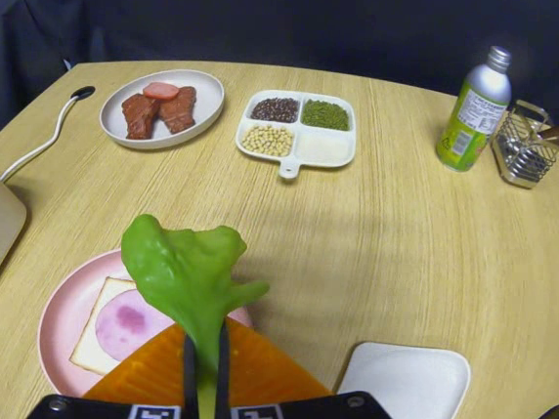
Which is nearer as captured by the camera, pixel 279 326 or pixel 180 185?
pixel 279 326

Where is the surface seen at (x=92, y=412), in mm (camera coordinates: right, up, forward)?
(-44, -63, 57)

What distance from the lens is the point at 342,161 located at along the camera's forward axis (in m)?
0.391

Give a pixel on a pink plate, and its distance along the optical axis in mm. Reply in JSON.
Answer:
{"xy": [60, 315], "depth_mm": 240}

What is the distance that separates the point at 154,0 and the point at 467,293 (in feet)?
2.925

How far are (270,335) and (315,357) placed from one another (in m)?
0.048

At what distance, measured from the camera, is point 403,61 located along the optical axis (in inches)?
21.69

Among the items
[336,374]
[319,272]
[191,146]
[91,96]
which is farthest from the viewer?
[91,96]

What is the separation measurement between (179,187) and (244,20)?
18.94 inches

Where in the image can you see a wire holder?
(524, 146)

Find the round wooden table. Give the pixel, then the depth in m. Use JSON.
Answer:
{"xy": [405, 237], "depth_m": 0.337}

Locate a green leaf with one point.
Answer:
[185, 272]

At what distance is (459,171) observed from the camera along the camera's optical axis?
396 mm

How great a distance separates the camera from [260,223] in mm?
348

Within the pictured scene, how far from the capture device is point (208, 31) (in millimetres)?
630

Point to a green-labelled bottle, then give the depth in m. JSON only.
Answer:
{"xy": [475, 112], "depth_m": 0.315}

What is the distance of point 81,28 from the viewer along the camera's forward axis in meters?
0.713

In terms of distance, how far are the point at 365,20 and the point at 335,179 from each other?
15.70 inches

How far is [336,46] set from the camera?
1.876ft

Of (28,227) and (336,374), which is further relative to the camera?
(28,227)

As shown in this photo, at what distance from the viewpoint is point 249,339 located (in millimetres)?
127

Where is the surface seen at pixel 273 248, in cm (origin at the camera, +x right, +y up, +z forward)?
(-0.6, -4.6, 32.8)

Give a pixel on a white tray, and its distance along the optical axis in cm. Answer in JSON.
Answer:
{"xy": [409, 386], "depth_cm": 23.0}
